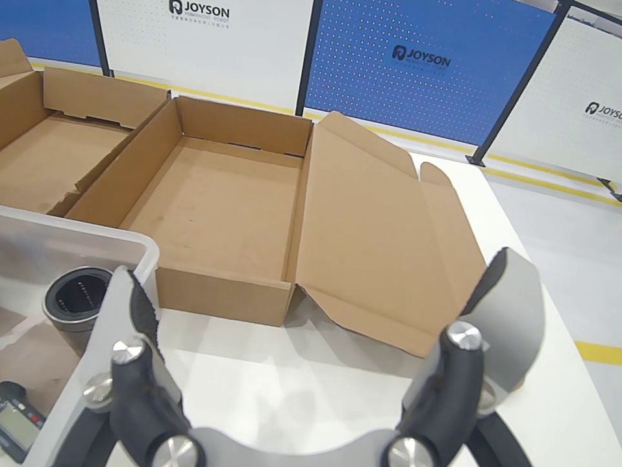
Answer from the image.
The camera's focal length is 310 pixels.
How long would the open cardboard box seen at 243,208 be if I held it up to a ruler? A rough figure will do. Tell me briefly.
Around 0.48 m long.
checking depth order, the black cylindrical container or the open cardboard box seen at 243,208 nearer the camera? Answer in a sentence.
The black cylindrical container sits closer.
